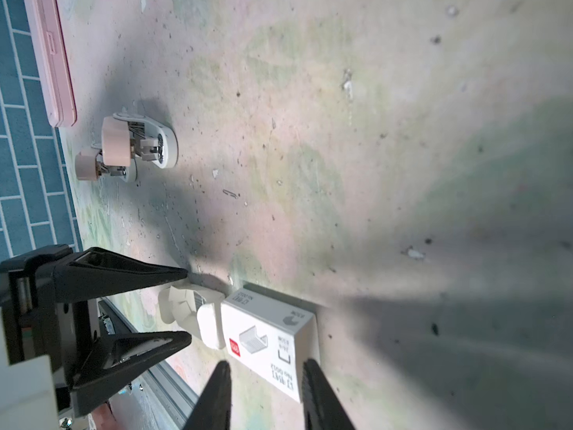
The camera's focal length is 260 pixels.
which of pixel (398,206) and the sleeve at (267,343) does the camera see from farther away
The sleeve at (267,343).
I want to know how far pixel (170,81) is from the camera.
178 mm.
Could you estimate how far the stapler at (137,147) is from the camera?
175 mm.
